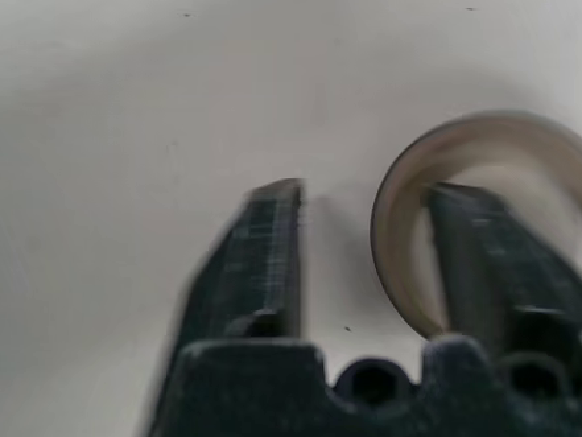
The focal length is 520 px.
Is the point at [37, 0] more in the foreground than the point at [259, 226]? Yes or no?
no
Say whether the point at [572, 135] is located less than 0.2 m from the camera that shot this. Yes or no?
yes
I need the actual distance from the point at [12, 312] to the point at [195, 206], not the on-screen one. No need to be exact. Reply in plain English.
Looks like 0.05 m.
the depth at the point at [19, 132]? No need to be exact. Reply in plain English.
Estimated at 0.12 m.
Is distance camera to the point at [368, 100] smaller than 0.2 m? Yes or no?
yes
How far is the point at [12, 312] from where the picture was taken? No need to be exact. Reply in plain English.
Depth: 0.12 m.
